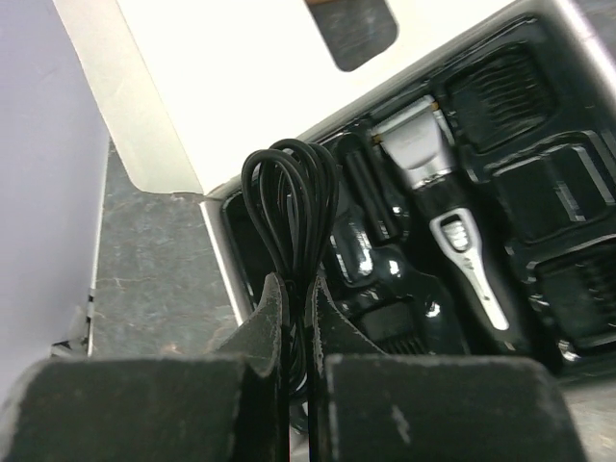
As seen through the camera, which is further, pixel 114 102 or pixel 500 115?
pixel 114 102

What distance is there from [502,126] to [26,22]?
1.779 feet

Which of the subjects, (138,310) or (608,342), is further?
(138,310)

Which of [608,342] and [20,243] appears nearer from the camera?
[608,342]

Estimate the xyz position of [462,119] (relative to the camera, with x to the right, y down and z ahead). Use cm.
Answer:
(9.7, -6.9, 23.1)

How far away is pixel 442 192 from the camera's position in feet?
0.76

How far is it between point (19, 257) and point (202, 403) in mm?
586

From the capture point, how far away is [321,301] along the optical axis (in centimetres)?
11.2

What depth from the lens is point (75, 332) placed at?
0.53 metres

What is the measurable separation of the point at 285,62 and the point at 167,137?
4.53 inches

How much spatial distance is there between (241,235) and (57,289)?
370 mm

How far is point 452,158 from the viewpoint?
0.23 m

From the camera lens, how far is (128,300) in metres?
0.45

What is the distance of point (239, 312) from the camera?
291mm

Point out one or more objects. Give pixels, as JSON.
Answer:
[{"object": "coiled cord", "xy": [289, 202]}]

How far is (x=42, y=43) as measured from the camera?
1.519 ft

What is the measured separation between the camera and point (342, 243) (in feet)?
0.88

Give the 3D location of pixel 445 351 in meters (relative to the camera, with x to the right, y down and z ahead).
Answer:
(0.085, 0.073, 0.228)
